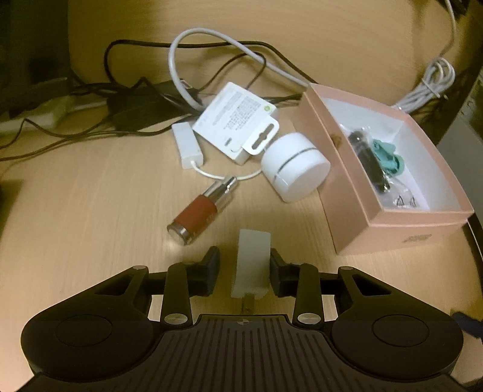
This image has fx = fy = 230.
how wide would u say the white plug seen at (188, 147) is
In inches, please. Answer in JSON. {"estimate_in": 0.8}
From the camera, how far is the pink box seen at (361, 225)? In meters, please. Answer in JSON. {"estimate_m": 0.153}
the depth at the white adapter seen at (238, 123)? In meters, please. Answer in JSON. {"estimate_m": 0.213}
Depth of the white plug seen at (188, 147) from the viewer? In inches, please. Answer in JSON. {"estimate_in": 8.5}
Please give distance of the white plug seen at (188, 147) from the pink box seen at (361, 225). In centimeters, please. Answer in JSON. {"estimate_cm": 17.2}
